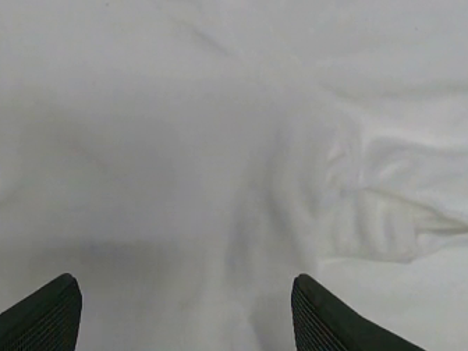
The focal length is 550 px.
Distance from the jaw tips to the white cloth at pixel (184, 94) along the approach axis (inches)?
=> 3.0
